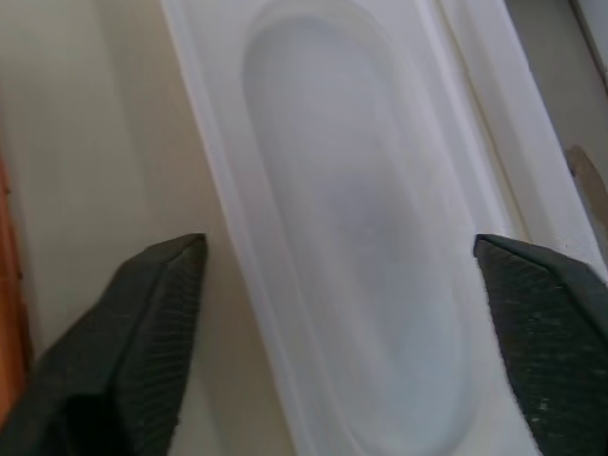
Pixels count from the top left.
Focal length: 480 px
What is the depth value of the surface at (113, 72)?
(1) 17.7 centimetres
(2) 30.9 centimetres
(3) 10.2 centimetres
3
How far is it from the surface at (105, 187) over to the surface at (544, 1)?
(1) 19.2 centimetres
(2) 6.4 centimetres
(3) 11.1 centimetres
1
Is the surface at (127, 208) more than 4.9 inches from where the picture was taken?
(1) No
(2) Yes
1
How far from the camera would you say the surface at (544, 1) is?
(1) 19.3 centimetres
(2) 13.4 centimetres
1
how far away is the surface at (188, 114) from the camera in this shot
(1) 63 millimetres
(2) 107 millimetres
2
